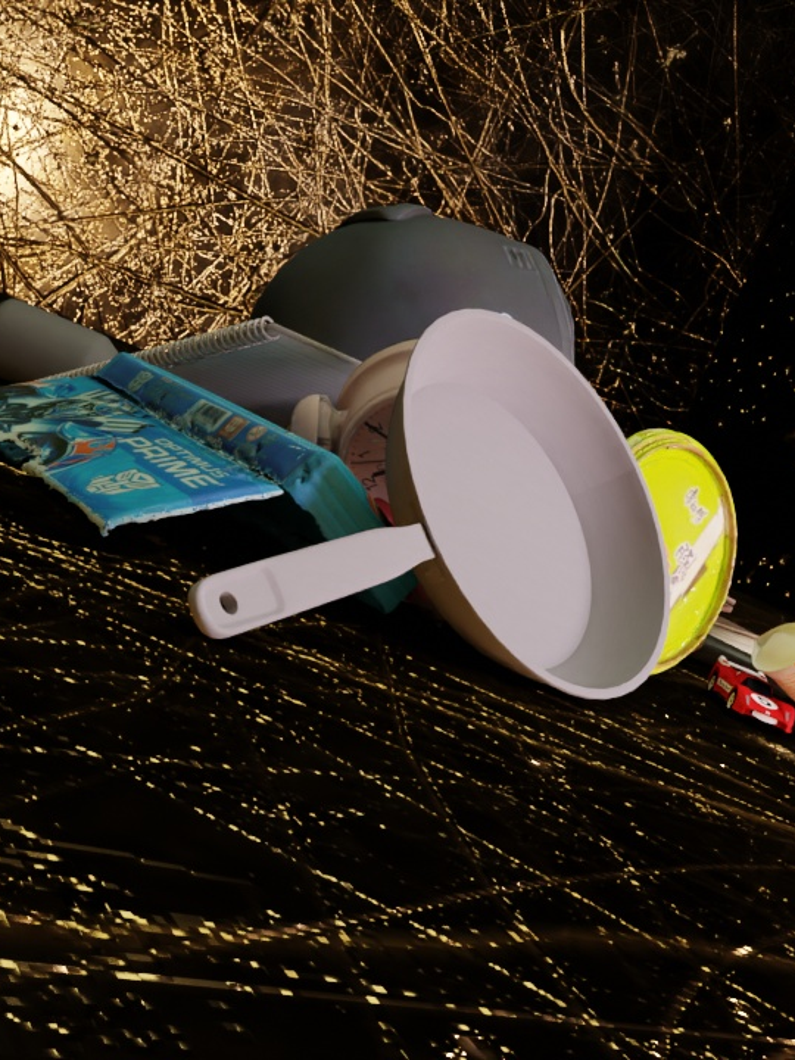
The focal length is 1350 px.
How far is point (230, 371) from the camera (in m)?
0.878
